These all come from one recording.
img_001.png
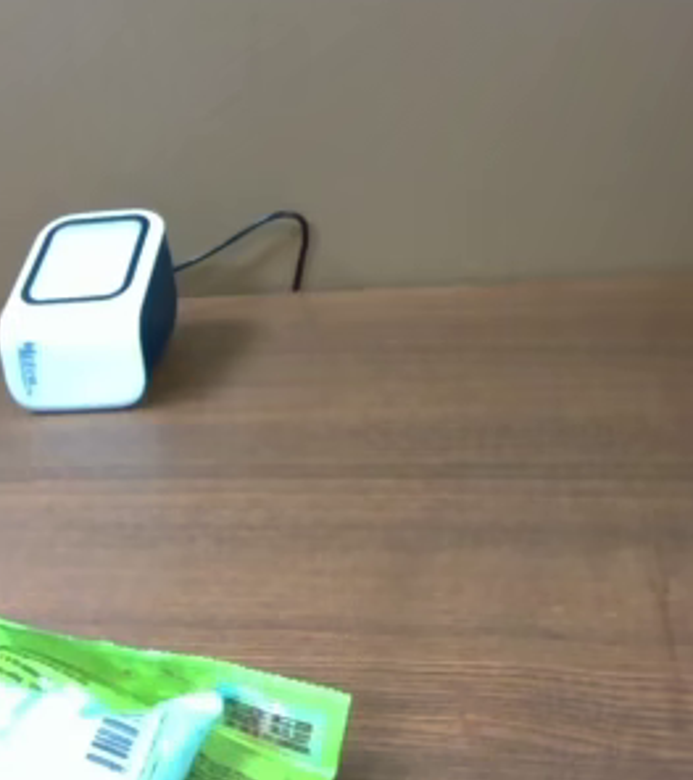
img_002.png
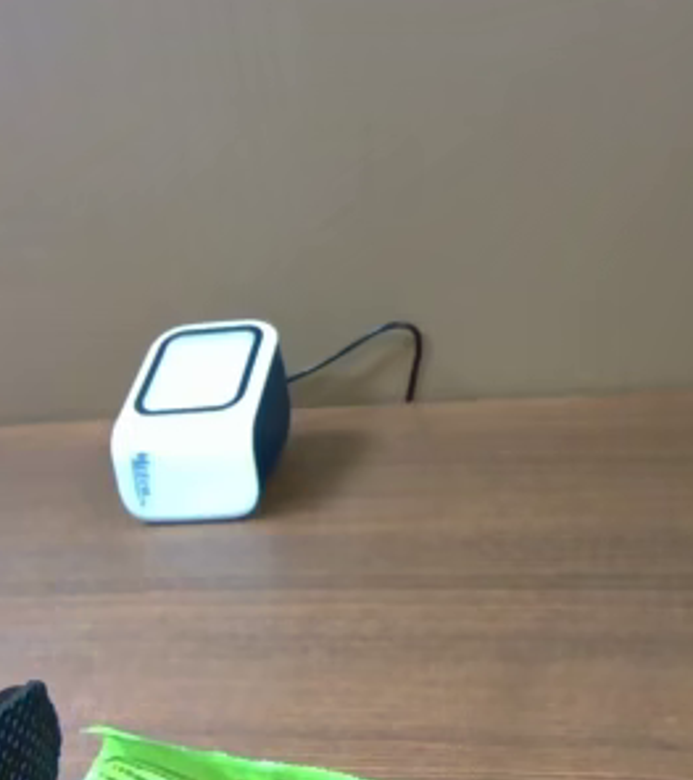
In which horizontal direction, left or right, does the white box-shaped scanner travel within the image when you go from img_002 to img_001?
Left
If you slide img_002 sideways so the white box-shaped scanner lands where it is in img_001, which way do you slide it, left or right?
Left
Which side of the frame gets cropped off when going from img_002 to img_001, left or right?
Left
